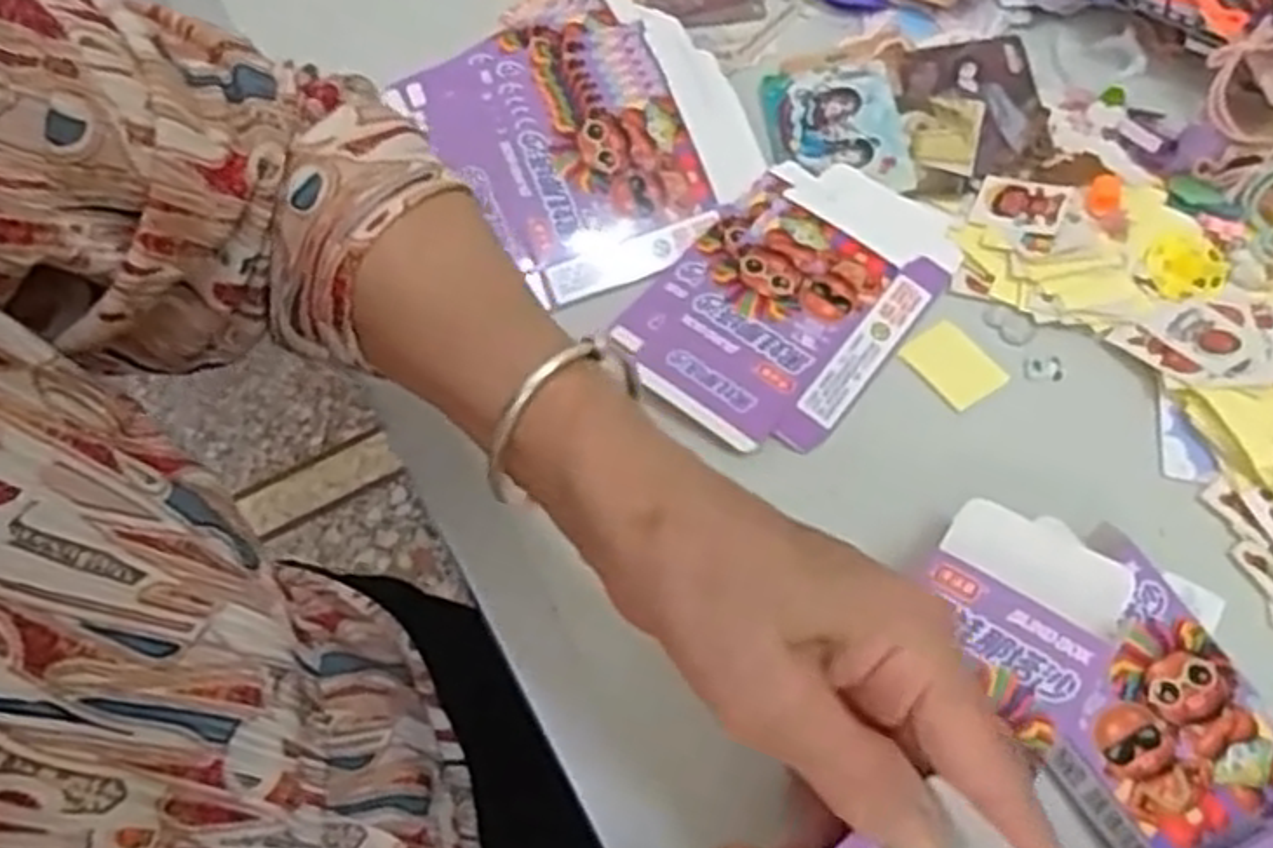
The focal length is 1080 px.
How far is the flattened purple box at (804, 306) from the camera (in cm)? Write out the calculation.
Opposite edges: (878, 181), (688, 417)
True span ≈ 13.3 cm
Span in pixels = √((878 − 688)² + (417 − 181)²) = 303 px
Distance from the camera = focal length × true span / span in pixels = 1080 × 13.3 / 303 = 47.4 cm
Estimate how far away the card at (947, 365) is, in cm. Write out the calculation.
Opposite edges: (918, 332), (985, 398)
True span ≈ 4.0 cm
Span in pixels = √((985 − 918)² + (398 − 332)²) = 94 px
Distance from the camera = focal length × true span / span in pixels = 1080 × 4.0 / 94 = 46.0 cm
